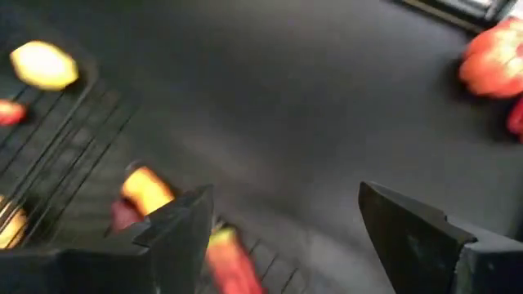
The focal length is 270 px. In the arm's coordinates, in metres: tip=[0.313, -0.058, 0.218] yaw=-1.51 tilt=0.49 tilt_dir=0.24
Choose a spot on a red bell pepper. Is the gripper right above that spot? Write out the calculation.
Red bell pepper: at (230, 262)
Going straight down, the gripper lands at: (291, 185)
Offset right in the image ≈ -0.068 m
Offset up in the image ≈ -0.086 m
Image right, in the arm's axes = (cos(yaw), sin(yaw)) = (cos(-1.51), sin(-1.51)) = (0.061, -0.998)
Image up, in the arm's axes = (-sin(yaw), cos(yaw)) = (0.998, 0.061)
Move = offset right × image right + offset up × image up = -0.068 × (0.061, -0.998) + (-0.086) × (0.998, 0.061) = (-0.090, 0.063) m
New position = tip + move = (0.313, -0.058) + (-0.090, 0.063) = (0.223, 0.005) m
Distance to move = √((-0.090)² + 0.063²) = 0.110 m
Lined up (within 0.02 m)? 0.110 ≥ 0.02, so no
